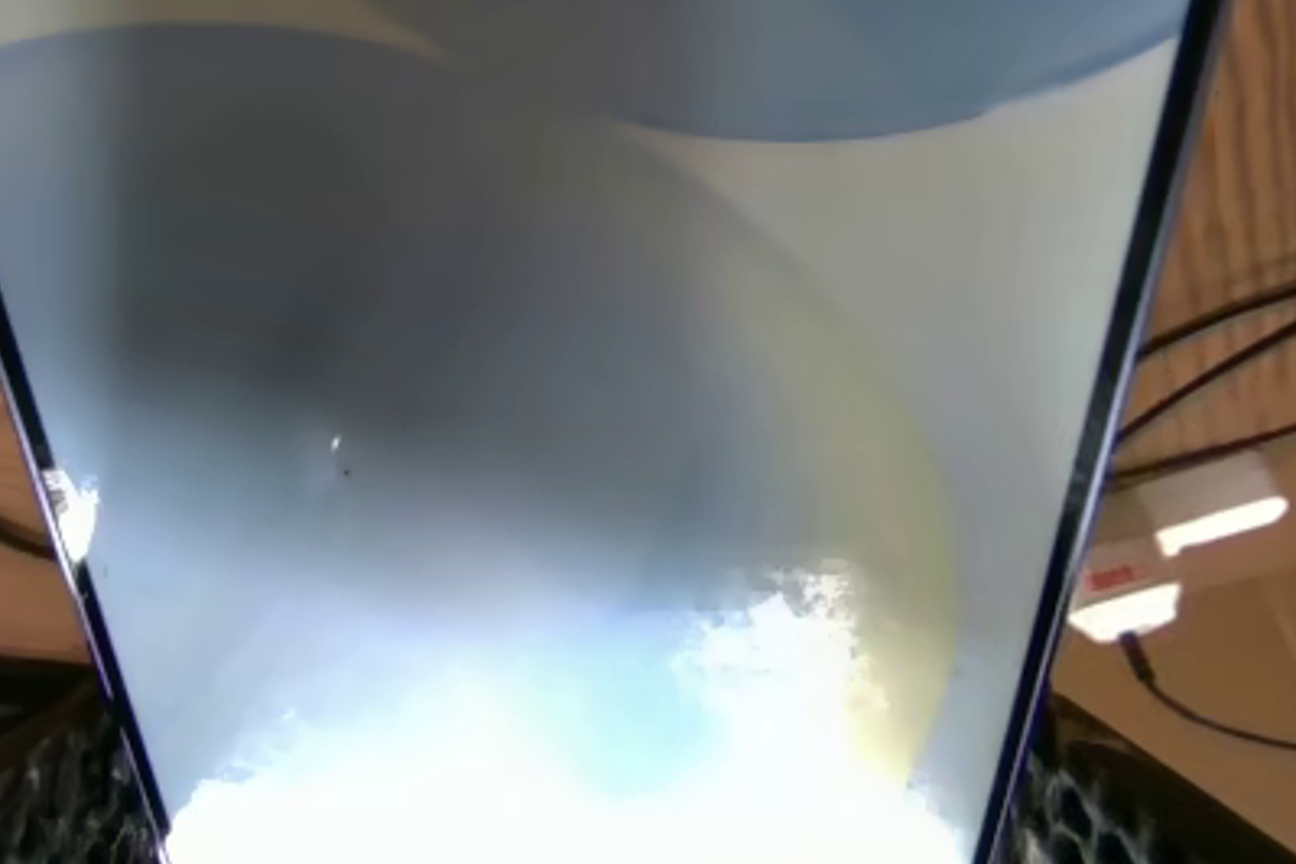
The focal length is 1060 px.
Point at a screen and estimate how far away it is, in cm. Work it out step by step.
Pixel: (563, 365)
Edge pixels: (4, 363), (1131, 363)
Size in pixels = 1131 − 4 = 1127 px
Physical size ≈ 7.3 cm
Distance from the camera = focal length × physical size / size in pixels = 1060 × 7.3 / 1127 = 6.9 cm
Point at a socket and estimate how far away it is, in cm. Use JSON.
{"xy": [1161, 560], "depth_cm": 47.0}
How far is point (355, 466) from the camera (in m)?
0.072
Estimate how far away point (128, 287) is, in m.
0.066
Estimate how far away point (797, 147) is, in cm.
6.1
